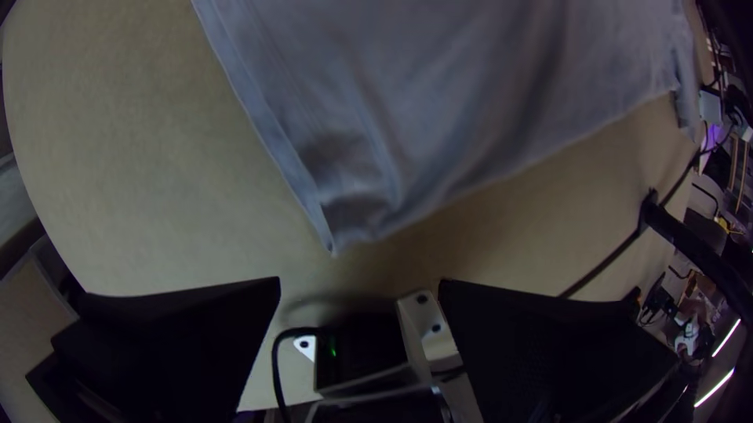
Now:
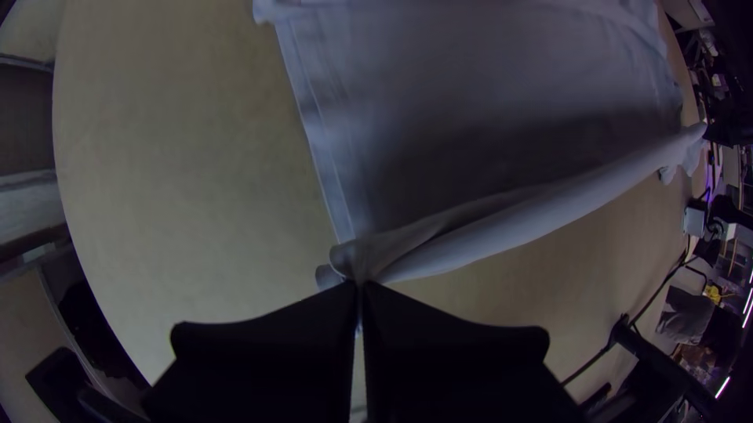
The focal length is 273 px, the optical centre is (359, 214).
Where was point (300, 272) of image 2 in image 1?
[178, 104]
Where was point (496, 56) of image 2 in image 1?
out of view
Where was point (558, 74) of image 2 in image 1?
out of view
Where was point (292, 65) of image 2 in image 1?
out of view
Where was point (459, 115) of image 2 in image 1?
out of view
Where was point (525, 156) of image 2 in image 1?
out of view
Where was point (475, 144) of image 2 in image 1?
out of view
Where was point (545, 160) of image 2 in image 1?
out of view
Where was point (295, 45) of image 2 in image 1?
out of view
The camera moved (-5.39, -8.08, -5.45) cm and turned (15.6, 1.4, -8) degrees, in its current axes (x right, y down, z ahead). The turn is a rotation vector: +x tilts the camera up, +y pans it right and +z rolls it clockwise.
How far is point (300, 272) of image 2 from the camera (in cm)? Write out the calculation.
In image 1: (178, 104)
Lens distortion: too large to triangulate
Depth ~ 18.1 cm
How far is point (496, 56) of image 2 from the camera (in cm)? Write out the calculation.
In image 1: out of view, so can't triangulate
Depth ~ 15.8 cm
